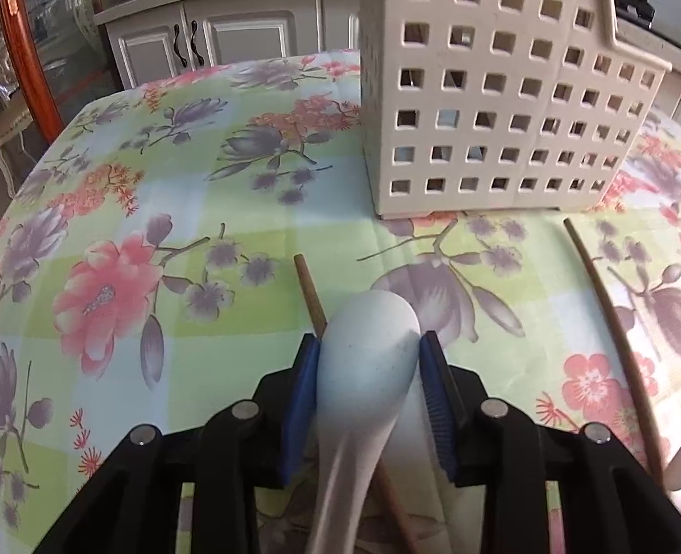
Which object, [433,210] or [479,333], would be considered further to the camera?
[433,210]

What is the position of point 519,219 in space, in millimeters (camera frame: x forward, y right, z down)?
(175, 99, -31)

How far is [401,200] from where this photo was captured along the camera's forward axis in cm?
16.3

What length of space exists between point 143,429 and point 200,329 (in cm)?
7.5

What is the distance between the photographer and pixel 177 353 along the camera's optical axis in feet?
0.453

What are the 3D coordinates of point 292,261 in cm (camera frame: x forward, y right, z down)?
(16.4, -2.2, -0.7)

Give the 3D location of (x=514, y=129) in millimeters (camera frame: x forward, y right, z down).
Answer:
(131, 75, -64)

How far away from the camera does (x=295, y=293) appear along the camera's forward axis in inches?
6.05

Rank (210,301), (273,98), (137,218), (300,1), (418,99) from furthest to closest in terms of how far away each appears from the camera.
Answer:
1. (300,1)
2. (273,98)
3. (137,218)
4. (210,301)
5. (418,99)

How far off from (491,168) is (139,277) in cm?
18.4

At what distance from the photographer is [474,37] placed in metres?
0.097

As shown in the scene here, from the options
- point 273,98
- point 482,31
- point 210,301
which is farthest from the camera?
point 273,98

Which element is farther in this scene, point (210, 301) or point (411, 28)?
point (210, 301)

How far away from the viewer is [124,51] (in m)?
0.767

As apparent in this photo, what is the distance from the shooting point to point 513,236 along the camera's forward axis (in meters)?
0.168

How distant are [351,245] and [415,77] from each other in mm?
83

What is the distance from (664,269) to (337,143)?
0.760 feet

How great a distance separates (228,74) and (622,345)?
1.313 ft

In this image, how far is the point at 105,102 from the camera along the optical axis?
12.64 inches

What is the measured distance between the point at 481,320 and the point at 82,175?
12.11 inches

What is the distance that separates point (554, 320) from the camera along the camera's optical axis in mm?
138

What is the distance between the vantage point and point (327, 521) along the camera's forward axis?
94mm

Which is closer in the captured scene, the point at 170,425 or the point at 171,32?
the point at 170,425
